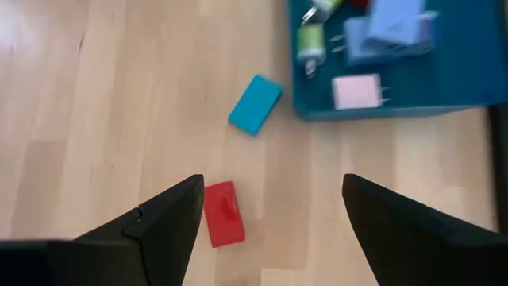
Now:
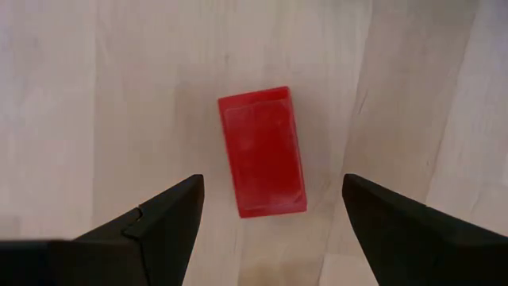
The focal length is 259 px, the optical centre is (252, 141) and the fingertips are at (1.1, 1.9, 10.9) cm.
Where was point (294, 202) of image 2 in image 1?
[238, 235]
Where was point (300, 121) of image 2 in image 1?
[239, 196]
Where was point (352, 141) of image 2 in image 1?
[265, 205]
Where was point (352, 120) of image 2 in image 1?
[264, 195]
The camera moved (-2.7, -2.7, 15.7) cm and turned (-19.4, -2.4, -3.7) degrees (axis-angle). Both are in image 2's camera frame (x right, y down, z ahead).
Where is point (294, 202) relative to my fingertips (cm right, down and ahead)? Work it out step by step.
Same point in image 1: (238, 235)
Lens distortion: small
With the camera's turn undone = (238, 235) rotated by (19.4, 2.4, 3.7) degrees = (247, 143)
Disparity in y = 143 - 202 = -59 px
Pixels from centre = 143 - 141 = 2 px
Depth = (focal length * move down - pixels from centre * move ahead) / disparity = (259 * (-2.7) - 2 * 15.7) / (-59) = (-699.3 - 31.4) / (-59) = -730.7 / (-59) = 12.4 cm
Right of the camera = (x - centre x) * depth / focal length = (294 - 252) * 12.4 / 259 = 2.0 cm
Down from the camera = (y - centre y) * depth / focal length = (202 - 141) * 12.4 / 259 = 2.9 cm
From the fingertips = (right, down, depth) - fingertips = (2.0, 2.9, 12.4) - (1.1, 1.9, 10.9) = (0.9, 1.0, 1.5) cm
Is that point where the fingertips would close? maybe
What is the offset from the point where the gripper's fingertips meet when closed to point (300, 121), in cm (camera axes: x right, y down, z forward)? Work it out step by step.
Same point in image 1: (239, 196)
Lens distortion: small
With the camera's turn undone = (239, 196) rotated by (19.4, 2.4, 3.7) degrees = (249, 107)
Disparity in x = 249 - 300 = -51 px
Pixels from centre = 249 - 252 = -3 px
Depth = (focal length * move right - pixels from centre * move ahead) / disparity = (259 * (-2.7) - (-3) * 15.7) / (-51) = (-699.3 - (-47.1)) / (-51) = -652.2 / (-51) = 12.8 cm
Right of the camera = (x - centre x) * depth / focal length = (300 - 252) * 12.8 / 259 = 2.4 cm
Down from the camera = (y - centre y) * depth / focal length = (121 - 141) * 12.8 / 259 = -1.0 cm
From the fingertips = (right, down, depth) - fingertips = (2.4, -1.0, 12.8) - (1.1, 1.9, 10.9) = (1.3, -2.9, 1.9) cm
Is that point where the fingertips would close? no
